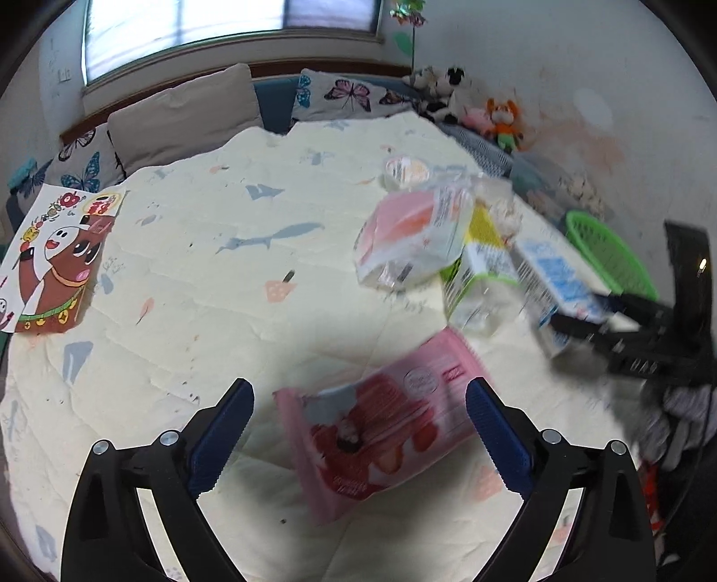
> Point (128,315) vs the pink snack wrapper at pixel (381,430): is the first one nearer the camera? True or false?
false
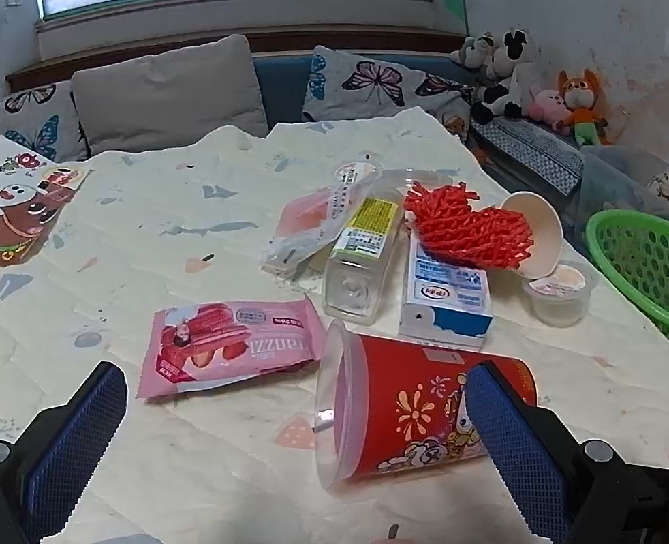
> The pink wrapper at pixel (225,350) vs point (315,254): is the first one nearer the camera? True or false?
true
